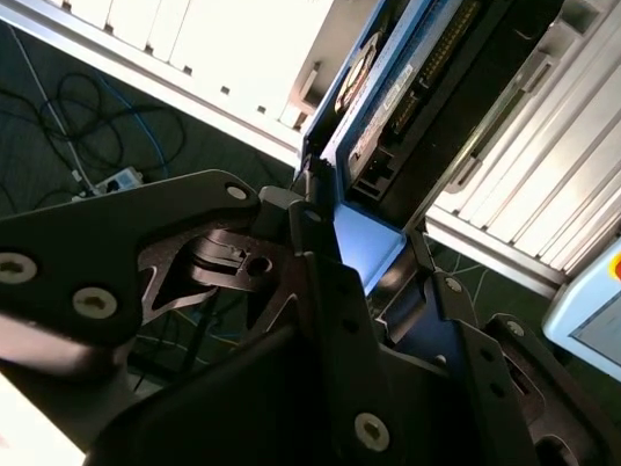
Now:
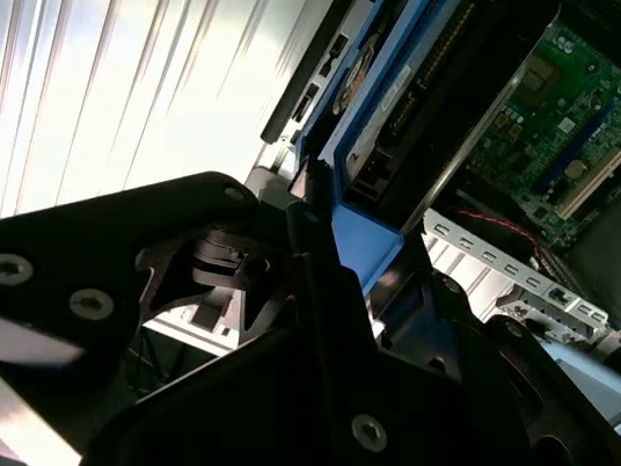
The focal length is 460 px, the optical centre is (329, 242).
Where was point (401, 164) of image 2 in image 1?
moved
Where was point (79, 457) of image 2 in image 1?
on the gripper
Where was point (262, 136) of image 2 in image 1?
out of view
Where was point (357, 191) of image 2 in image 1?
moved
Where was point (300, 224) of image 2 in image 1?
on the gripper
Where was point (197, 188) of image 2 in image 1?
on the gripper
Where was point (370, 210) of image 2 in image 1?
moved
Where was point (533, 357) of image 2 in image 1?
on the gripper
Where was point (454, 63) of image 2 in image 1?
moved
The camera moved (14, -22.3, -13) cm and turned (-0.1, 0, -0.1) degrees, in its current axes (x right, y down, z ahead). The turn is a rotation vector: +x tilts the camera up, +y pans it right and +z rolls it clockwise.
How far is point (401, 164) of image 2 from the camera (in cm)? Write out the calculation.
Match in image 1: it moved, so can't triangulate
Estimated depth ≈ 13.6 cm
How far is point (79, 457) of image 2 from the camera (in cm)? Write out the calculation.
Match in image 1: it moves with the camera, so can't triangulate
Estimated depth ≈ 5.9 cm
